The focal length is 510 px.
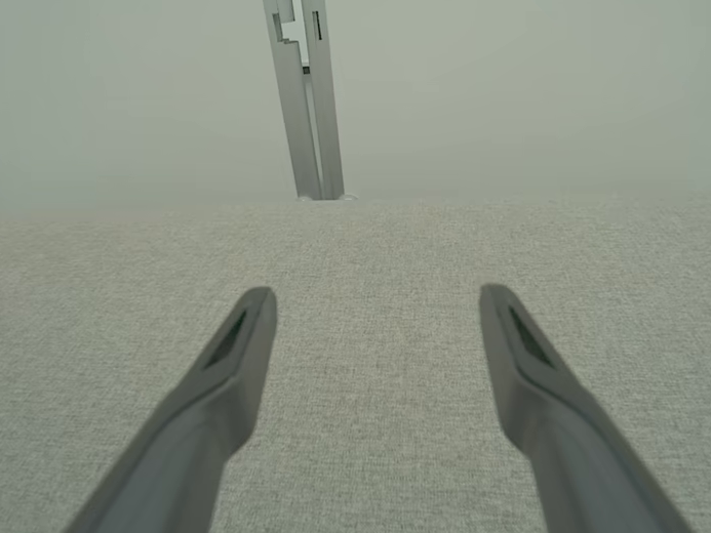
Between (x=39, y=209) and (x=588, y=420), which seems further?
(x=39, y=209)

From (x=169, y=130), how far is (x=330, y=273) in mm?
545

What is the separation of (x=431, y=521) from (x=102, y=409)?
0.17 metres

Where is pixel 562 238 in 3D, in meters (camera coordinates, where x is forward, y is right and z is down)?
(0.368, 0.151, -0.020)

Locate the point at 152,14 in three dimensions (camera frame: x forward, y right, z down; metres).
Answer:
(0.685, -0.278, -0.345)

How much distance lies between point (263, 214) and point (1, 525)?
294 mm

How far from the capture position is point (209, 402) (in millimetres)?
79

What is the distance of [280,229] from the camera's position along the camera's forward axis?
41.6cm

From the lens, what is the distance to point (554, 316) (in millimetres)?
291

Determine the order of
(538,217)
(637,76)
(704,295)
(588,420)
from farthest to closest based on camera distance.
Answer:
(637,76) → (538,217) → (704,295) → (588,420)

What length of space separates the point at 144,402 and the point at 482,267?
8.69 inches

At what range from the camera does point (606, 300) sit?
11.81 inches

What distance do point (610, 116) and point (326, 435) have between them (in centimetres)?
62.9

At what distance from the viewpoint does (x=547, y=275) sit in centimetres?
32.7

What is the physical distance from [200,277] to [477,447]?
0.725 ft

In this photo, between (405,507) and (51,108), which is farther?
(51,108)

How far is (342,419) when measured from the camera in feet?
0.79

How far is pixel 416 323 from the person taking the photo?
29.1cm

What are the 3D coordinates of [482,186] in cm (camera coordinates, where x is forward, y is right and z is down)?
(74.8, 18.9, -11.9)

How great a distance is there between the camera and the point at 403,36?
65.6cm

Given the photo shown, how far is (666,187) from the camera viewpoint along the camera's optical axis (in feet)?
2.32

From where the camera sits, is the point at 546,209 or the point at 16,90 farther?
the point at 16,90

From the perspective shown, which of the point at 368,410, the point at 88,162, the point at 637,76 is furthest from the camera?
the point at 88,162
